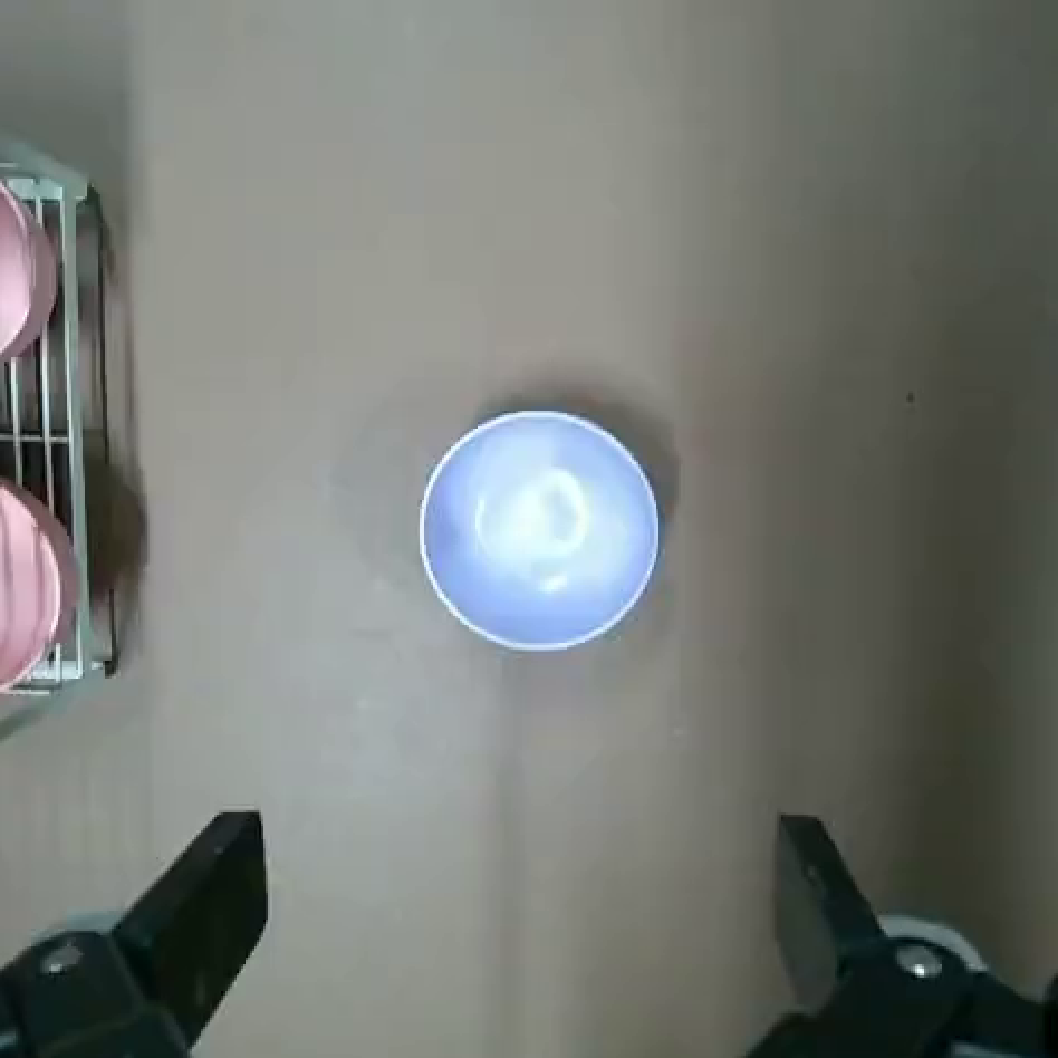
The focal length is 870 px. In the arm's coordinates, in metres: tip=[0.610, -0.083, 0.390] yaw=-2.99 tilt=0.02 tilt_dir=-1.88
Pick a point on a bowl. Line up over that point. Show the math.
Bowl: at (539, 525)
Going straight down, the gripper lands at: (562, 566)
Offset right in the picture ≈ -0.013 m
Offset up in the picture ≈ 0.024 m
Picture right, in the arm's axes = (cos(yaw), sin(yaw)) = (cos(-2.99), sin(-2.99)) = (-0.989, -0.151)
Picture up, in the arm's axes = (-sin(yaw), cos(yaw)) = (0.151, -0.989)
Move = offset right × picture right + offset up × picture up = -0.013 × (-0.989, -0.151) + 0.024 × (0.151, -0.989) = (0.016, -0.022) m
Target = tip + move = (0.610, -0.083) + (0.016, -0.022) = (0.626, -0.105) m
Length of the move = √(0.016² + (-0.022)²) = 0.027 m
Lined up already (within 0.02 m)? 0.027 ≥ 0.02, so no
